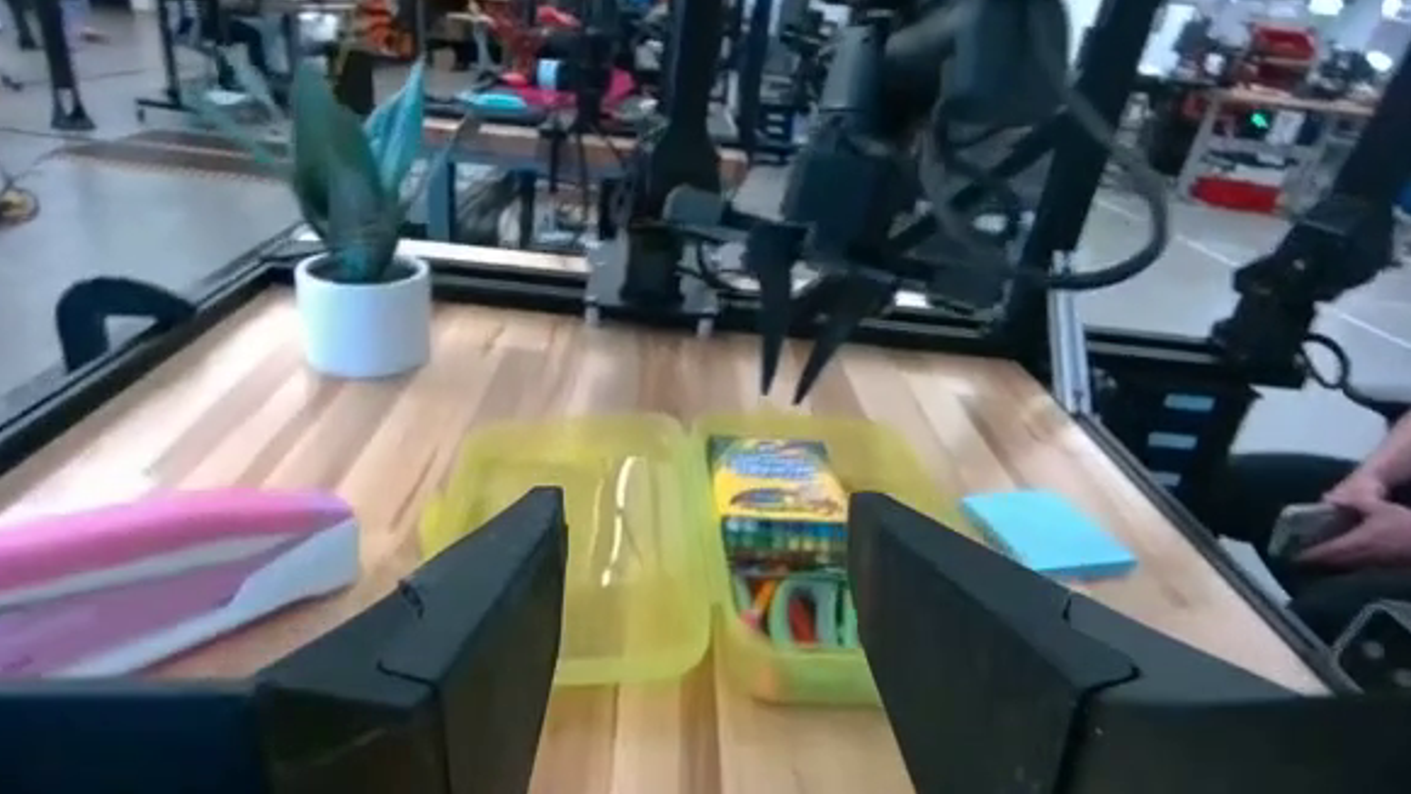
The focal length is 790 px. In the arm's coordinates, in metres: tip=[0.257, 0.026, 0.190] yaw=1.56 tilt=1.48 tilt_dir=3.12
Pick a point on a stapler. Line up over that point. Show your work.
Stapler: at (78, 593)
Spot straight below the gripper: below the image
Gap right in the image ≈ -0.219 m
Gap up in the image ≈ 0.148 m
Image right, in the arm's axes = (cos(yaw), sin(yaw)) = (cos(1.56), sin(1.56)) = (0.011, 1.000)
Image up, in the arm's axes = (-sin(yaw), cos(yaw)) = (-1.000, 0.011)
Move = gap right · image right + gap up · image up = -0.219 · (0.011, 1.000) + 0.148 · (-1.000, 0.011) = (-0.150, -0.217) m
Target = tip + move = (0.257, 0.026) + (-0.150, -0.217) = (0.107, -0.191) m
Distance to move = √((-0.150)² + (-0.217)²) = 0.264 m
Lined up before the move (within 0.02 m)? 0.264 ≥ 0.02, so no
